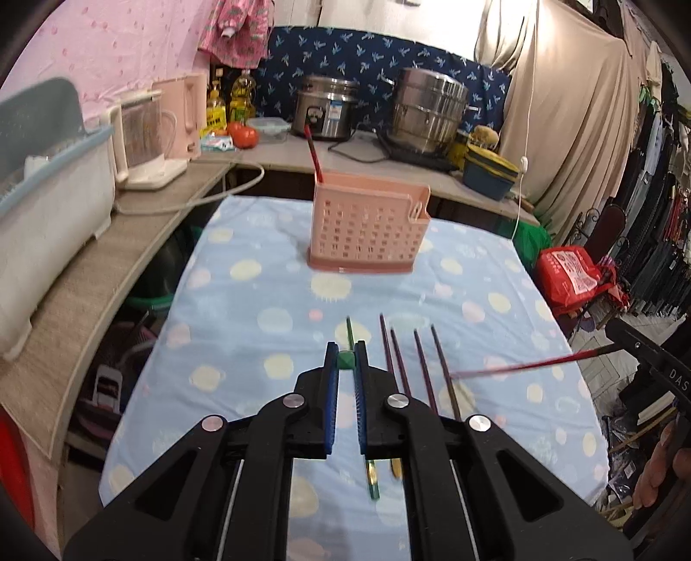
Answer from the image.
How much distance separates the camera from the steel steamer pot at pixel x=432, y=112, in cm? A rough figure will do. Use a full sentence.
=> The camera sees the steel steamer pot at pixel x=432, y=112 at a depth of 74 cm.
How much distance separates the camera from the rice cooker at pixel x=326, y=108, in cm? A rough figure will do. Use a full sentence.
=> The camera sees the rice cooker at pixel x=326, y=108 at a depth of 82 cm.
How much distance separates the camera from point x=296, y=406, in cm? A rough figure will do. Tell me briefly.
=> The camera sees point x=296, y=406 at a depth of 7 cm.
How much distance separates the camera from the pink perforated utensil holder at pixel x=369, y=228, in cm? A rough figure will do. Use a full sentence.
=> The camera sees the pink perforated utensil holder at pixel x=369, y=228 at a depth of 39 cm.
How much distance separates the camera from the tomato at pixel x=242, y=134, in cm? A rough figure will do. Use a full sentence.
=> The camera sees the tomato at pixel x=242, y=134 at a depth of 72 cm.
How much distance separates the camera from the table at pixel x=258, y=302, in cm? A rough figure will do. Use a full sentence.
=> The camera sees the table at pixel x=258, y=302 at a depth of 36 cm.
